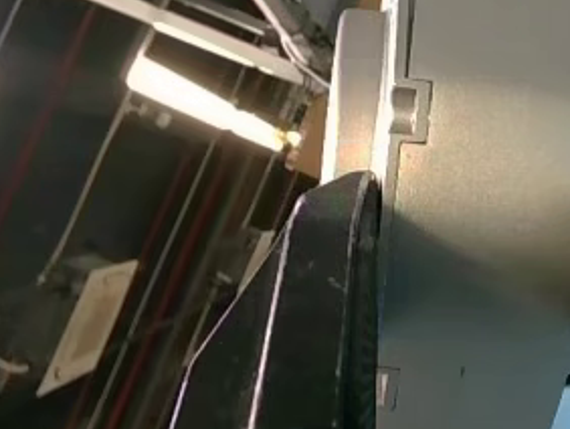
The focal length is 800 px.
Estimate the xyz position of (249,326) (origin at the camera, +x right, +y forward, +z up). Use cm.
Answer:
(-0.3, 7.3, -1.0)

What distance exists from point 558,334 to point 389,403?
0.081 ft

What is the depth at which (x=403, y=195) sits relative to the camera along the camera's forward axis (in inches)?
3.65

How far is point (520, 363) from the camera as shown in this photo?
10.1 centimetres

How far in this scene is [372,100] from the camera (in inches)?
4.06

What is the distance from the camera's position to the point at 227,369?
0.070 metres

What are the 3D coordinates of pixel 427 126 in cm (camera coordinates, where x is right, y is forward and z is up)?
(1.6, 9.1, 1.0)

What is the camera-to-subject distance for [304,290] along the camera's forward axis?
74mm

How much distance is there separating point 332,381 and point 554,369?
0.152ft

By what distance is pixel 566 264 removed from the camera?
0.305 feet

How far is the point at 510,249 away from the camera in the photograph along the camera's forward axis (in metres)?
0.093

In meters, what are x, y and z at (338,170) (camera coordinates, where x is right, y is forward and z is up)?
(0.007, 0.104, 0.006)

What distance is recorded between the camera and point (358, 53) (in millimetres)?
106

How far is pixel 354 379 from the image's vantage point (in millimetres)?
67
